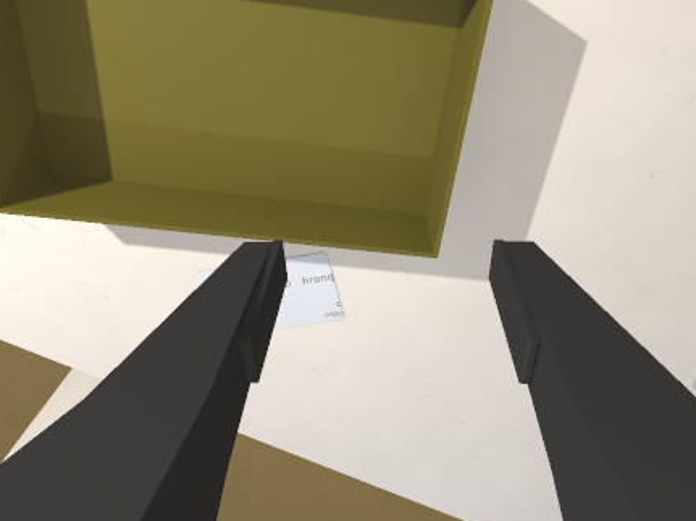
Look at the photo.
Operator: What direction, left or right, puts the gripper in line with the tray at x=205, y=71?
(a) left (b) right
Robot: (a) left
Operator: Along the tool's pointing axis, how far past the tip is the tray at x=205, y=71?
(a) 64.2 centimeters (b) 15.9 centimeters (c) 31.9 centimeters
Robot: (b) 15.9 centimeters
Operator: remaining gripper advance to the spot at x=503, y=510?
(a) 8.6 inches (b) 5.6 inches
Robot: (b) 5.6 inches
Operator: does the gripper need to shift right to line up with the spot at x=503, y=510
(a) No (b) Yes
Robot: (b) Yes
